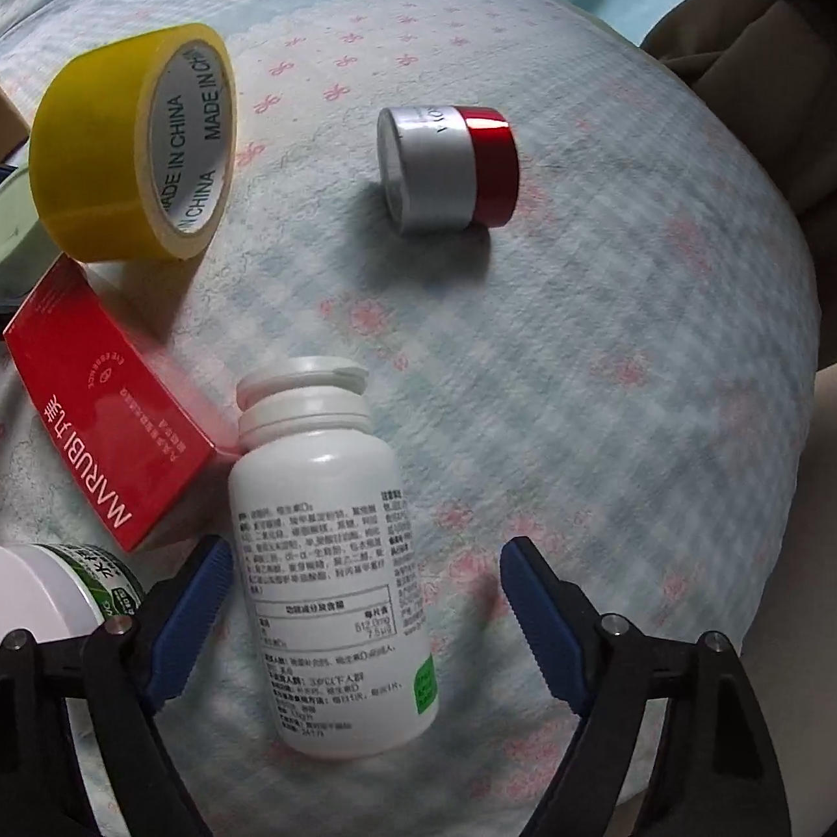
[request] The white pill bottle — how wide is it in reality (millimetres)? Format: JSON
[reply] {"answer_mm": 47}
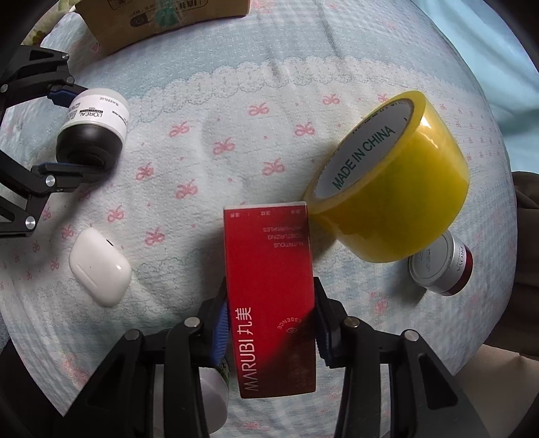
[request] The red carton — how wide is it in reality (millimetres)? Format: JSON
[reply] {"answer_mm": 39}
